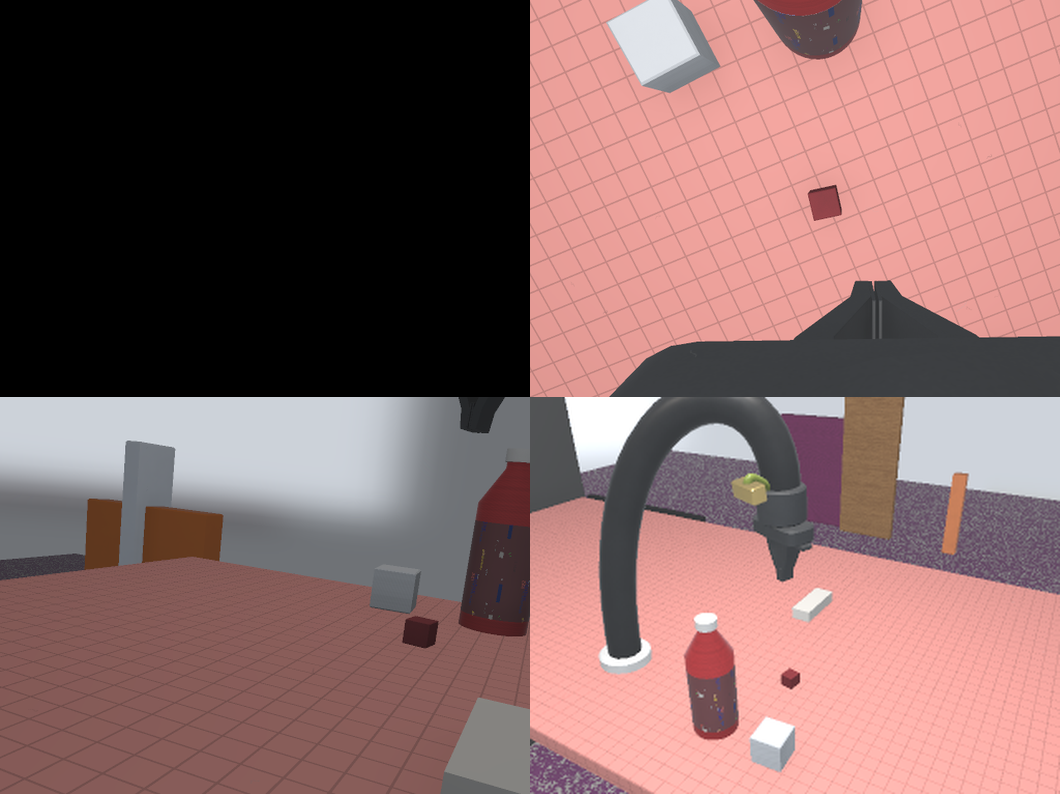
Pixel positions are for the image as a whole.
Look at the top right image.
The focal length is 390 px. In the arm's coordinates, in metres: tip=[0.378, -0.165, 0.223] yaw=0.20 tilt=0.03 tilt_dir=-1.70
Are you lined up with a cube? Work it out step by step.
Cube: at (824, 203)
Where the gripper would land: (859, 214)
Offset right in the picture ≈ -0.028 m
Offset up in the picture ≈ 0.015 m
Picture right, in the arm's axes = (cos(yaw), sin(yaw)) = (cos(0.20), sin(0.20)) = (0.980, 0.199)
Picture up, in the arm's axes = (-sin(yaw), cos(yaw)) = (-0.199, 0.980)
Move = offset right · picture right + offset up · picture up = -0.028 · (0.980, 0.199) + 0.015 · (-0.199, 0.980) = (-0.030, 0.009) m
Goal = tip + move = (0.378, -0.165) + (-0.030, 0.009) = (0.348, -0.156) m
Length of the move = √((-0.030)² + 0.009²) = 0.031 m
Lined up (within 0.02 m)? 0.031 ≥ 0.02, so no
